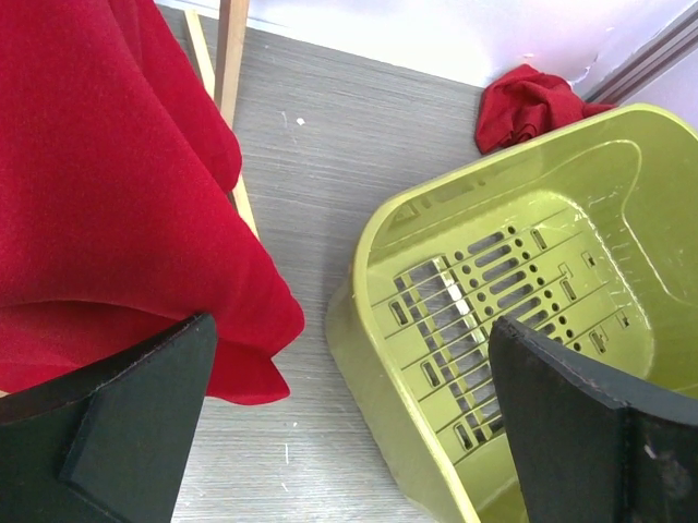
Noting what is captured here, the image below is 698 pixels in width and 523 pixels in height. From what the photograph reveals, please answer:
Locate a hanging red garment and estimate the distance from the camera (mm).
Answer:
[65, 162], 93 mm

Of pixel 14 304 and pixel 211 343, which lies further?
pixel 211 343

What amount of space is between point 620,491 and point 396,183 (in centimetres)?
46.0

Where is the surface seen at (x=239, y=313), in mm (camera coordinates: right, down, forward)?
(-36, 17, 158)

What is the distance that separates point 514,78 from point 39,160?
1.944 ft

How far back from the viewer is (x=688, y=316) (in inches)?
19.00

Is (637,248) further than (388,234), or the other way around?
(637,248)

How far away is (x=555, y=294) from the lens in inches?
20.07

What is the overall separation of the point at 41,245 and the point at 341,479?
1.223 ft

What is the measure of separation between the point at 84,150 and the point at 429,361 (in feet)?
1.29

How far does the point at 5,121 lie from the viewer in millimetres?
85

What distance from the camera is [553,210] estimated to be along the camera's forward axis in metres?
0.54

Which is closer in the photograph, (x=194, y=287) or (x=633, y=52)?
(x=194, y=287)

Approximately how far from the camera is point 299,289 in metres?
0.45

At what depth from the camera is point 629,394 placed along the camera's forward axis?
0.08 m

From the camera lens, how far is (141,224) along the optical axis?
0.11 m

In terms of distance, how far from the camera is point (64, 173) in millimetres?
94

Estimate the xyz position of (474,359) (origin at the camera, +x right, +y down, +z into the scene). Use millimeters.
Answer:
(125, 97, 462)
